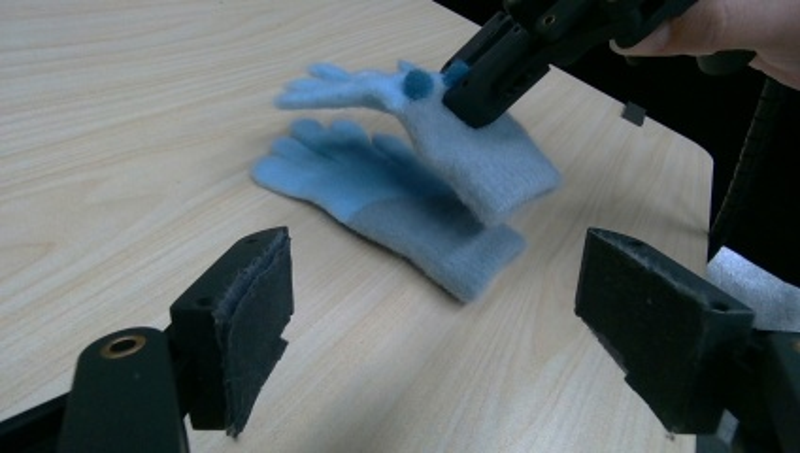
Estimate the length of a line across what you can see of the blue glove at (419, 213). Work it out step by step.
Physical size: about 13.0 cm
Opposite edges: (286, 137), (505, 263)
Apparent size = sqrt((505 - 286)^2 + (263 - 137)^2) = 253 px
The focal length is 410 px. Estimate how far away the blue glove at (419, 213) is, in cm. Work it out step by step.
Distance from the camera = focal length * physical size / apparent size = 410 * 13.0 / 253 = 21.1 cm
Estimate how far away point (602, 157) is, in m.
0.324
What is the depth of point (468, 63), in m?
0.164
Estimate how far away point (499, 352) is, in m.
0.170
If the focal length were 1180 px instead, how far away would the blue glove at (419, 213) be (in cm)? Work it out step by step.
Distance from the camera = focal length * physical size / apparent size = 1180 * 13.0 / 253 = 60.6 cm
